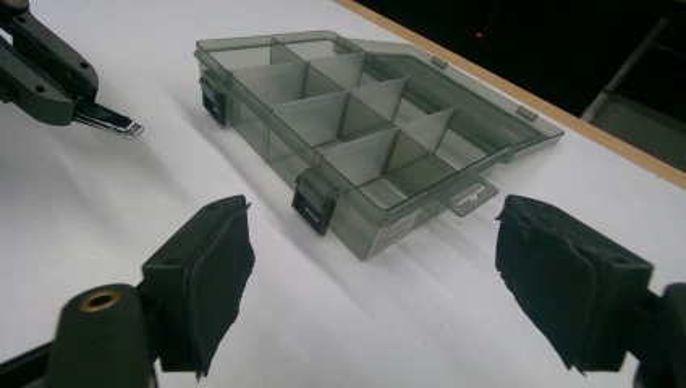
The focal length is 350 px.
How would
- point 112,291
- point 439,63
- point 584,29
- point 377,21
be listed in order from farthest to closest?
point 584,29 > point 377,21 > point 439,63 > point 112,291

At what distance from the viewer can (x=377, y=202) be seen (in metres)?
0.226

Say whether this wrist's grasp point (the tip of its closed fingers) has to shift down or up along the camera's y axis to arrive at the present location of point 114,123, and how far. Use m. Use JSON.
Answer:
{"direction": "up", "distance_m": 0.040}

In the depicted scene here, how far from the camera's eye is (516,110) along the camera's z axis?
361mm

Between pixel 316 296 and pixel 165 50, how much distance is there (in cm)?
27.7

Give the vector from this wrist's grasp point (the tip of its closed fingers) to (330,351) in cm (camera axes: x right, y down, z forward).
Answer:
(-1.4, 6.2, 4.1)

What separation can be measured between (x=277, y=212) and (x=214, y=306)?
0.444ft

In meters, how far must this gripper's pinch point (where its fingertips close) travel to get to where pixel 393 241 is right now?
0.094

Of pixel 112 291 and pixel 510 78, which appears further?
pixel 510 78

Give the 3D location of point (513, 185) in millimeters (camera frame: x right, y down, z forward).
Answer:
(134, -7, 275)

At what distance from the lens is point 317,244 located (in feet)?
0.637

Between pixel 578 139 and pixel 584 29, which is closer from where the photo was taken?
pixel 578 139

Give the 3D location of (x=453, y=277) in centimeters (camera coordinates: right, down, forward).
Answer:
(6.2, 4.7, 19.7)

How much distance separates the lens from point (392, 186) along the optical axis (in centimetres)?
24.1

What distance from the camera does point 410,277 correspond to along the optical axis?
0.191 metres

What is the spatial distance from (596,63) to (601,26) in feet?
0.457

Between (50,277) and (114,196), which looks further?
(114,196)

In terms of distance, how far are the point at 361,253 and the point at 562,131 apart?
264 mm

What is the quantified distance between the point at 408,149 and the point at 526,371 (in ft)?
0.435

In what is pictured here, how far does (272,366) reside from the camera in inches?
5.68

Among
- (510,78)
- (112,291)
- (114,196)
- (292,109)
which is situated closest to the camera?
(112,291)

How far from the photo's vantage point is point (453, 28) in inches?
61.62

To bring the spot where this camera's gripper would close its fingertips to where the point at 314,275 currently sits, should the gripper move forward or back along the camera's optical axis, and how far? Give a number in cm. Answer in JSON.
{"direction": "forward", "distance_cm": 6.7}

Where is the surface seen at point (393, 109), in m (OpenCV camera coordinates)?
(0.043, -0.071, 0.295)

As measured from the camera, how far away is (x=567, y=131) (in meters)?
0.364

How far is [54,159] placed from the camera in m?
0.200

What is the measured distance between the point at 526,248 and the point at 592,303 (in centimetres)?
1.8
